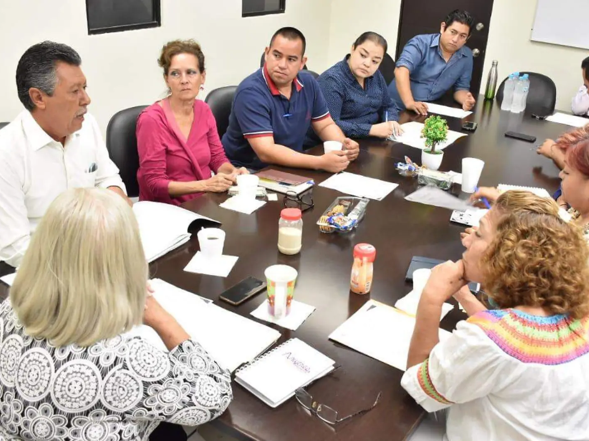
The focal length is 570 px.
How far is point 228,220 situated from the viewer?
2121mm

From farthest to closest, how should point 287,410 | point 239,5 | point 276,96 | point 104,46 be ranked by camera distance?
point 239,5, point 104,46, point 276,96, point 287,410

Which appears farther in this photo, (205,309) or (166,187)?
(166,187)

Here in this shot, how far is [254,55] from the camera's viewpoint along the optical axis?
5026mm

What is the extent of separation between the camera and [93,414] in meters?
1.16

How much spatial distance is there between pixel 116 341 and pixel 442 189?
5.80 ft

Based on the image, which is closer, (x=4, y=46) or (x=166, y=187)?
(x=166, y=187)

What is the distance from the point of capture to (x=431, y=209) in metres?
2.32

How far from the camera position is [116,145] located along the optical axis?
8.45 ft

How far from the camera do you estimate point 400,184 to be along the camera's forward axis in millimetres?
2577

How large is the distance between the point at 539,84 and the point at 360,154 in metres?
2.17

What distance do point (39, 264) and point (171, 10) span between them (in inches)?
132

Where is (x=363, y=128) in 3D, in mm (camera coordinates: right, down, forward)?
(399, -532, 3268)

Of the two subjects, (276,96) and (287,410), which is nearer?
(287,410)

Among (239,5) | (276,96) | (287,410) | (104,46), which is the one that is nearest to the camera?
(287,410)

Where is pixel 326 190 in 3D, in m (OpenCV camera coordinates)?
(0.14, -0.13, 2.46)

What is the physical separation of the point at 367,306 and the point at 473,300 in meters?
0.30

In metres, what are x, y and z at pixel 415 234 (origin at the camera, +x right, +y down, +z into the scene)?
(0.45, 0.05, 2.08)

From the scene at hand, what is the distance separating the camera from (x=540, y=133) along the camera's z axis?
357 cm

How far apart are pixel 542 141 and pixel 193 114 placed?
6.95 ft

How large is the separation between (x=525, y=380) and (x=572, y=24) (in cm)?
474

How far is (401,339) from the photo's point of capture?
150 centimetres

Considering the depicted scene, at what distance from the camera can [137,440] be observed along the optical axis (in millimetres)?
1245
